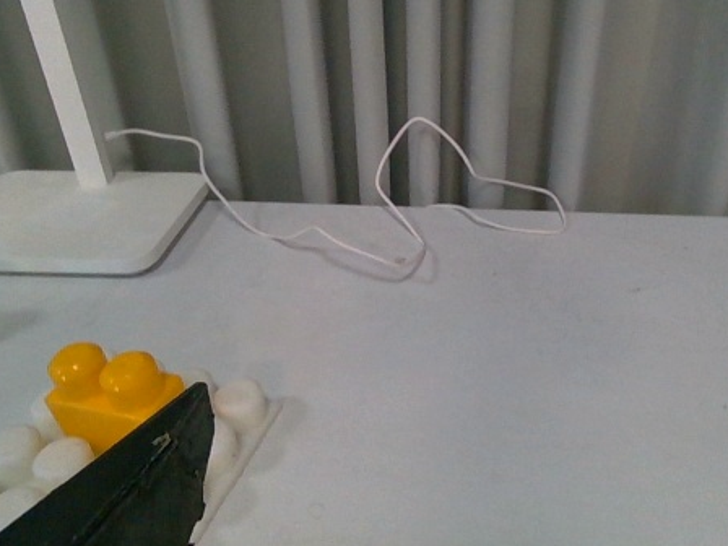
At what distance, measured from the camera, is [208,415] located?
0.334 ft

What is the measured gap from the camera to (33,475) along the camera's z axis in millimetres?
331

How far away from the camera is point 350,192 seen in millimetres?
647

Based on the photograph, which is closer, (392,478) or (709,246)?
(392,478)

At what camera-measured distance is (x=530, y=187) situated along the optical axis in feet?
1.926

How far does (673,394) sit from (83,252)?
43.7cm

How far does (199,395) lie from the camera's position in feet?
0.320

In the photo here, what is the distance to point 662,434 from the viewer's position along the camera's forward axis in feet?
1.140

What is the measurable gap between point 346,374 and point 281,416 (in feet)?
0.163

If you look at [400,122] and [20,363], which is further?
[400,122]

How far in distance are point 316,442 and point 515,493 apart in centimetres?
11.0

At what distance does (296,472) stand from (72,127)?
40.1 cm

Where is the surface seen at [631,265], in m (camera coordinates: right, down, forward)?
(0.209, -0.006, 0.491)

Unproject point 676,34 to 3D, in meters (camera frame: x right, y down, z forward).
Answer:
(0.272, -0.207, 0.536)

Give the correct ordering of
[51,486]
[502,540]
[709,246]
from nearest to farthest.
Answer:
[502,540], [51,486], [709,246]

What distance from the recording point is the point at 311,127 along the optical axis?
1.974 feet

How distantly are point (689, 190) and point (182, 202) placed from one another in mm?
468

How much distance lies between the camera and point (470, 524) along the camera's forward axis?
31.0 centimetres

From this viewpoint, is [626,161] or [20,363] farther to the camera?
[626,161]

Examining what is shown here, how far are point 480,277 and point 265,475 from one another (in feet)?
0.740

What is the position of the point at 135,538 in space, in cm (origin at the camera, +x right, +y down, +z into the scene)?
(-2.7, 3.2, 8.0)

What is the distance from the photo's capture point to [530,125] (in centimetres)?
58.5

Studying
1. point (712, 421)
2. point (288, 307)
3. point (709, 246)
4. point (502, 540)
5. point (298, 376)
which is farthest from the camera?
point (709, 246)
